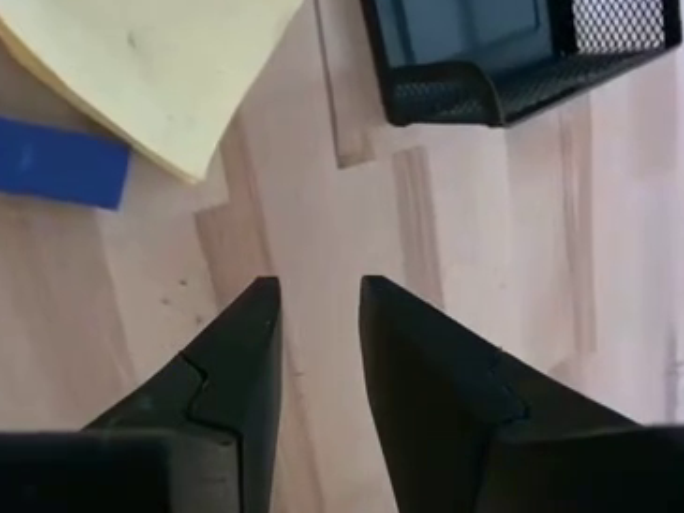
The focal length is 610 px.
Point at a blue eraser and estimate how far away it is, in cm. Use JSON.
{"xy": [0, 154], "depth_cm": 16.0}
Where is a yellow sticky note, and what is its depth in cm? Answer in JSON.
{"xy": [141, 2], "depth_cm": 17.7}
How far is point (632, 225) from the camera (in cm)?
31.7
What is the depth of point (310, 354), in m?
0.228
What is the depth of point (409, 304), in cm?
9.2
